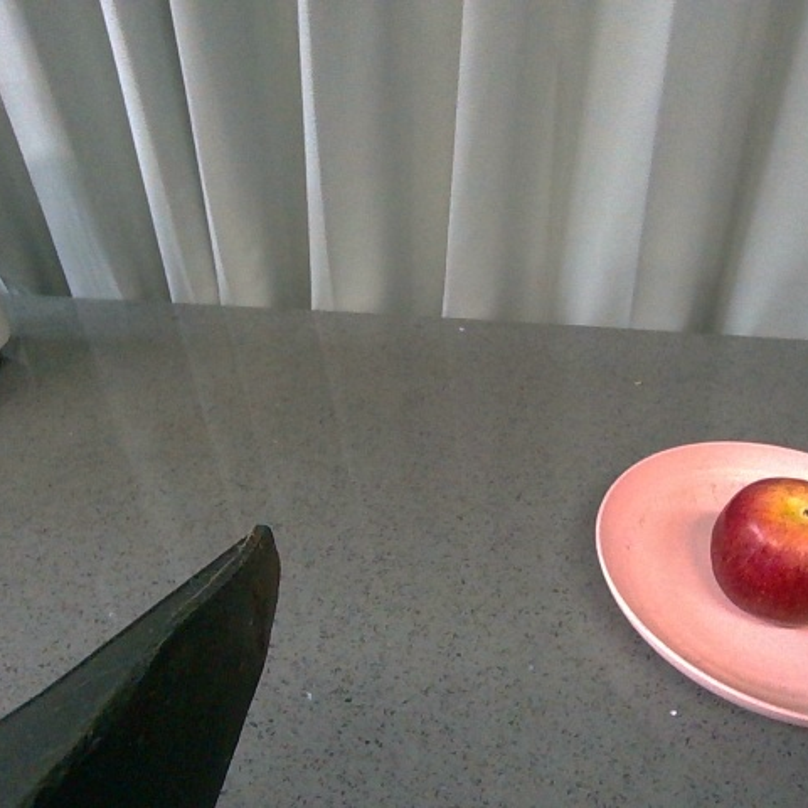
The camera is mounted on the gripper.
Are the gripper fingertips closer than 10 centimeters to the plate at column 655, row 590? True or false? False
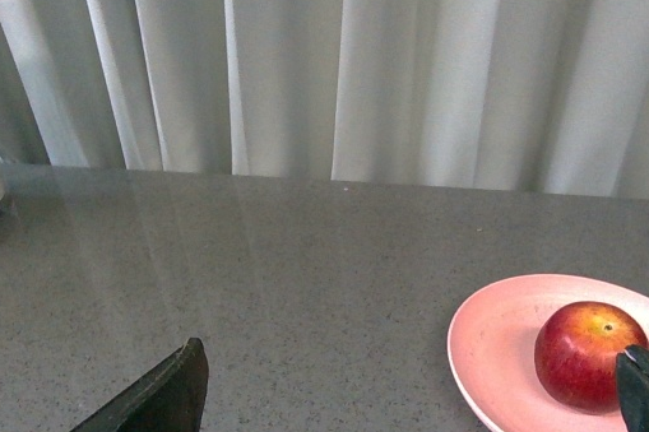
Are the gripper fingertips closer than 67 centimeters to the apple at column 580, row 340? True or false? True
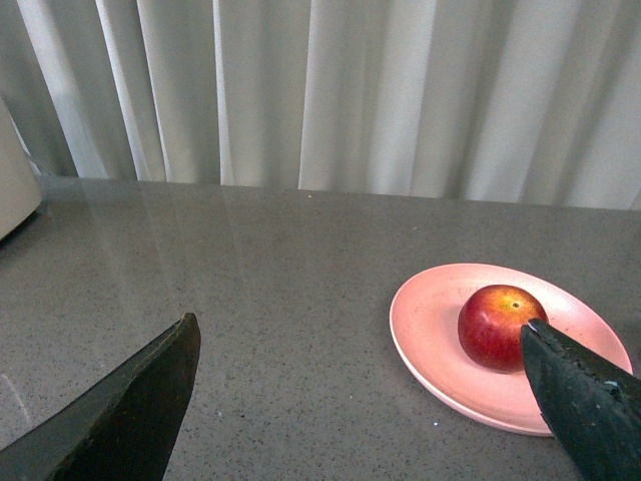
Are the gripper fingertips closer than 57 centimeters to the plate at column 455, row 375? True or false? True
